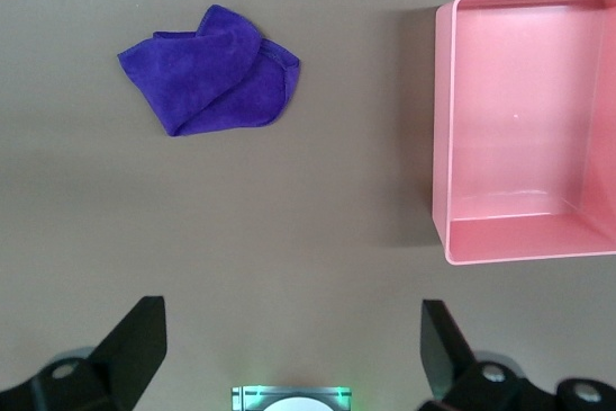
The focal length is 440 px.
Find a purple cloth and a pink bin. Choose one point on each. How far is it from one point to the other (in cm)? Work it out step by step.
Purple cloth: pixel (217, 77), depth ≈ 53.3 cm
Pink bin: pixel (550, 73), depth ≈ 57.6 cm
Difference in the image plane ≈ 43.2 cm
Depth difference = 57.6 - 53.3 = 4.3 cm
Total distance = √(difference in the image plane² + depth difference²) = √(43.2² + 4.3²) = 43.4 cm
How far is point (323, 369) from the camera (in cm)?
70.5
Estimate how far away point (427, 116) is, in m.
0.589
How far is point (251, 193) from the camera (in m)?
0.613
